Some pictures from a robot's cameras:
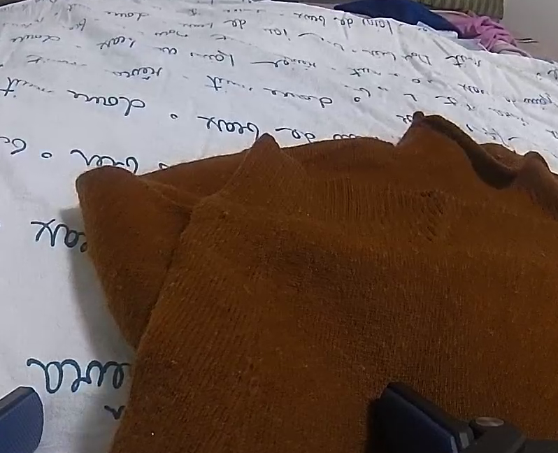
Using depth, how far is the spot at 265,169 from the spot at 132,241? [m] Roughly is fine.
About 0.08 m.
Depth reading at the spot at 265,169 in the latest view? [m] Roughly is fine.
About 0.23 m.
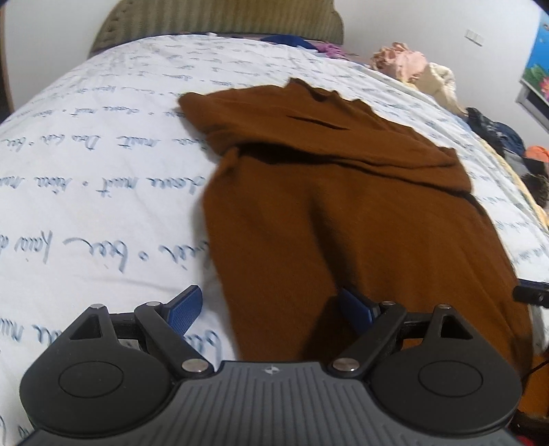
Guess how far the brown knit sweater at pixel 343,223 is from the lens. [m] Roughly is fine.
About 0.19 m.
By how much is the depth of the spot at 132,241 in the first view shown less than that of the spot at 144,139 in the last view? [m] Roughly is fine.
0.06 m.
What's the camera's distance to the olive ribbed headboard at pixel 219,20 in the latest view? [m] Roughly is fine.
About 1.00 m.
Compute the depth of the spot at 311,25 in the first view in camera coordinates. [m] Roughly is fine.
About 0.56 m.
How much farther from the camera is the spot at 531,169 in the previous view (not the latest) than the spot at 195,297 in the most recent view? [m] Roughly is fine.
0.18 m.
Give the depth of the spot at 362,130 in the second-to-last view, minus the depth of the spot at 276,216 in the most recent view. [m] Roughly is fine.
0.15 m.
